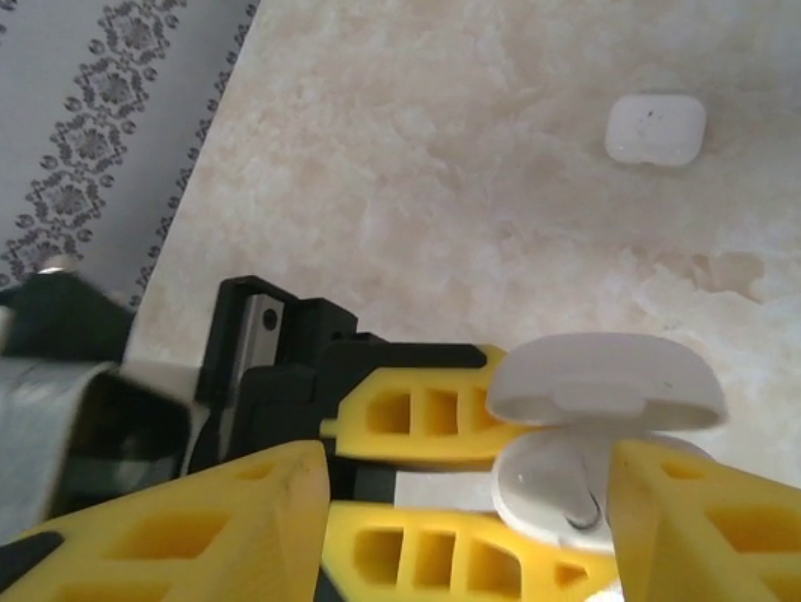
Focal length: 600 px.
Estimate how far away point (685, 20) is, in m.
0.39
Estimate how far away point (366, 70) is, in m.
0.52
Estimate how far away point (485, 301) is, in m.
0.42
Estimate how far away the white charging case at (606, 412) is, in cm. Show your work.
True span ≈ 4.2 cm
Endpoints: (606, 333), (606, 552)
Span in the image = 552 - 333 = 219 px
Distance from the camera = focal length × true span / span in the image = 600 × 4.2 / 219 = 11.5 cm
